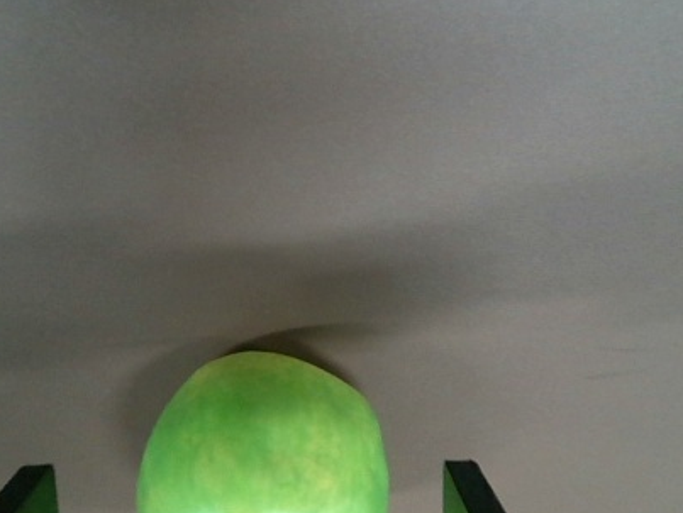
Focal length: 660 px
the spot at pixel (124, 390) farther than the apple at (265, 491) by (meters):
0.058
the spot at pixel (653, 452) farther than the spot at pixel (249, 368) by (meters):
0.054
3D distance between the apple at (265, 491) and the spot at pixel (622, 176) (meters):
0.140
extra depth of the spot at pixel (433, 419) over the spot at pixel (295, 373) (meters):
0.042
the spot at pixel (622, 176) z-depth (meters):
0.204
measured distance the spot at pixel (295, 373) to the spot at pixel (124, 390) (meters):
0.071
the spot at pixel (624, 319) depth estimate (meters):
0.229
